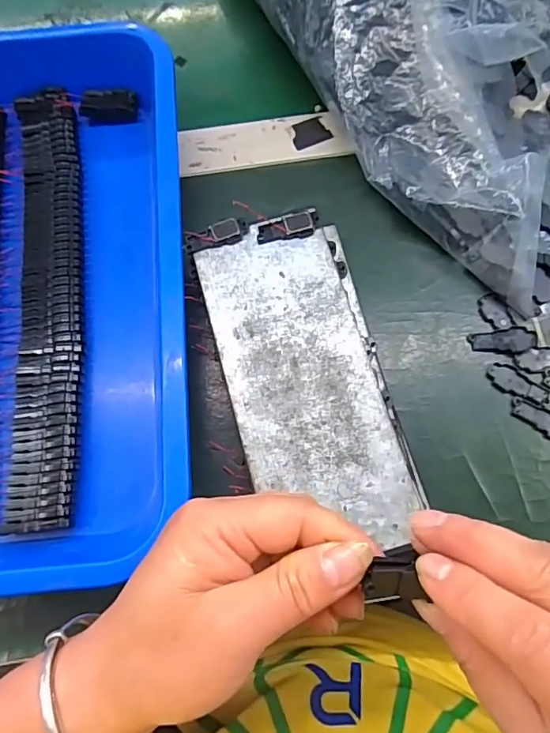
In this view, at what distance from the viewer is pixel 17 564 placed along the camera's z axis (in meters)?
0.256

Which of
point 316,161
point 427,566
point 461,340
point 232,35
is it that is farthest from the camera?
point 232,35

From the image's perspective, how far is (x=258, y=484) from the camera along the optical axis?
26.0 centimetres

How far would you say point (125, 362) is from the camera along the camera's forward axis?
1.086ft

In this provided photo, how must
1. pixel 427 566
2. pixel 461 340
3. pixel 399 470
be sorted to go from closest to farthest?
pixel 427 566, pixel 399 470, pixel 461 340

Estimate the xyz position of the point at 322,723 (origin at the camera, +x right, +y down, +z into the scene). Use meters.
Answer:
(0.025, 0.188, 0.265)

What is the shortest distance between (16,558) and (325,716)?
184 mm

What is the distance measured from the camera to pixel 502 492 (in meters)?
0.294

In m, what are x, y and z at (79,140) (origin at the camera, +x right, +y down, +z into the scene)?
(-0.143, -0.166, 0.368)

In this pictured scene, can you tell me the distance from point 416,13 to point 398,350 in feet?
0.730

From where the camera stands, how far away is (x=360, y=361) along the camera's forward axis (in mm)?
278

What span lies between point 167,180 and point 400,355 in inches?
7.17

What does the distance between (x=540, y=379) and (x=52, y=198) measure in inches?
13.29

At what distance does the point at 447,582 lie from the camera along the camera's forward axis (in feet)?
0.546

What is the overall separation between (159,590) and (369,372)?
0.157 metres

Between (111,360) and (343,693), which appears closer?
(343,693)

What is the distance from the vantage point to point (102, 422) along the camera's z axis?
1.024 feet

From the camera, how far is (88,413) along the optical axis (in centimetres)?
30.9

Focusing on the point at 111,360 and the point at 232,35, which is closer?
the point at 111,360

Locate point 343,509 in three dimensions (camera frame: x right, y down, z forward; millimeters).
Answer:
(35, 72, 255)

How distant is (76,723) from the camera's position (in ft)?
0.579

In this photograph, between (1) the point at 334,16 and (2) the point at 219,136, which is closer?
(1) the point at 334,16

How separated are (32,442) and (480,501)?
0.858 ft
